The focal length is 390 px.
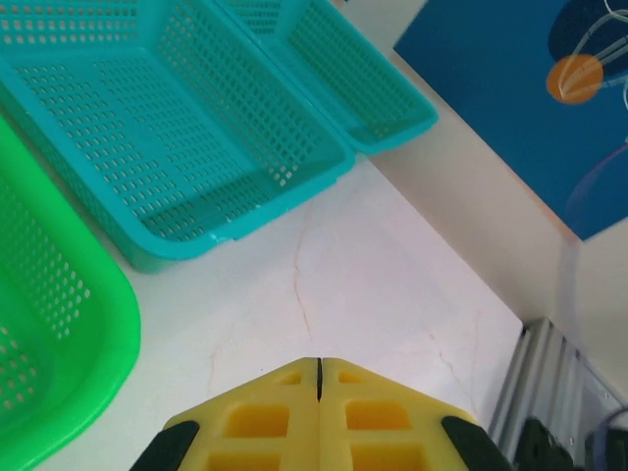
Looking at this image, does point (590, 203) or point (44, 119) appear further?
point (590, 203)

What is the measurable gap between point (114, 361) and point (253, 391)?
6.48 inches

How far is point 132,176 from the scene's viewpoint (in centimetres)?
38.3

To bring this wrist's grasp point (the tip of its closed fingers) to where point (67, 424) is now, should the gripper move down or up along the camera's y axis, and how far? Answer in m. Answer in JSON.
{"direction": "down", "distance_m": 0.054}

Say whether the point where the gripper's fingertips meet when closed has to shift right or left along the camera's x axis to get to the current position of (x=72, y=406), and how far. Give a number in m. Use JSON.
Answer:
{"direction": "left", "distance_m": 0.119}

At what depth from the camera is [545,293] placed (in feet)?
2.056

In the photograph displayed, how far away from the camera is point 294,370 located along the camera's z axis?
84mm

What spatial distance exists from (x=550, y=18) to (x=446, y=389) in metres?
0.484

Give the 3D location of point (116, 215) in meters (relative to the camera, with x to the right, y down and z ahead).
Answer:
(-0.125, -0.012, 0.242)

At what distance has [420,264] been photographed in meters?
0.545

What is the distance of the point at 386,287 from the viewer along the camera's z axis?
1.593 feet

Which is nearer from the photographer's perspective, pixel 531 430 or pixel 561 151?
pixel 531 430

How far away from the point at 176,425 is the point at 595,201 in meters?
0.638

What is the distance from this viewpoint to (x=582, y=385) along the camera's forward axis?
57.7 centimetres

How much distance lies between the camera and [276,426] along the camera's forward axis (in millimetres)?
71

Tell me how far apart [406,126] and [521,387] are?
409mm

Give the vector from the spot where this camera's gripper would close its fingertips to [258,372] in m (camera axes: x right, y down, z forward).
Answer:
(-0.051, 0.087, 0.248)

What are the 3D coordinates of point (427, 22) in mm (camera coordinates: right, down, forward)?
(170, -321, 577)

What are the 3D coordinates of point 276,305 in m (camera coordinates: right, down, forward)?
(-0.039, 0.071, 0.389)

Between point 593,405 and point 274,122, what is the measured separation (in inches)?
23.96

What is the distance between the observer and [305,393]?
0.240ft

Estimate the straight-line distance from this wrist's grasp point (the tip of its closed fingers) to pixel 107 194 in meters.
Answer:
0.212

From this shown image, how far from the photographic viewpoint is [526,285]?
0.638 m

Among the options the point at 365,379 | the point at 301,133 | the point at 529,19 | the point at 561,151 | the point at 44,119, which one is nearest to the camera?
the point at 365,379

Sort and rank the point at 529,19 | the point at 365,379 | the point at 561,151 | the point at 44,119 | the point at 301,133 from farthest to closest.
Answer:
1. the point at 561,151
2. the point at 529,19
3. the point at 301,133
4. the point at 44,119
5. the point at 365,379

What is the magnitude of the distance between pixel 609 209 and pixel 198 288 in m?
0.554

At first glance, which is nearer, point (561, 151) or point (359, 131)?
point (561, 151)
